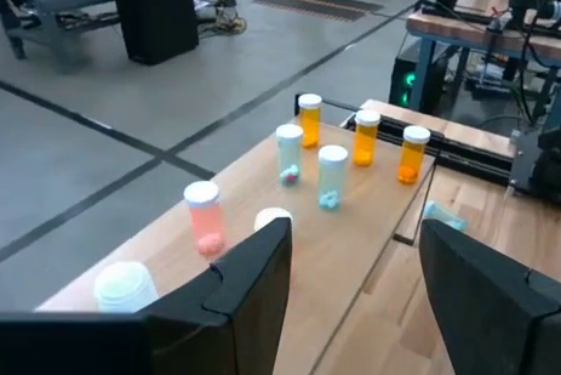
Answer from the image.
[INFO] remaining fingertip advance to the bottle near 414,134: 29.5 centimetres
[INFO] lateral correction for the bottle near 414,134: Right
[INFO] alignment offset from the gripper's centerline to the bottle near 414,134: Right 7.9 centimetres / down 4.8 centimetres
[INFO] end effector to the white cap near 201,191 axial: 18.4 centimetres
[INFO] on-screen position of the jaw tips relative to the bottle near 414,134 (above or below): Below
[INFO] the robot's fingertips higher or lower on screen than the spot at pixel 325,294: Higher
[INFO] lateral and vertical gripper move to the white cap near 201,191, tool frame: Left 10.9 centimetres / down 6.5 centimetres
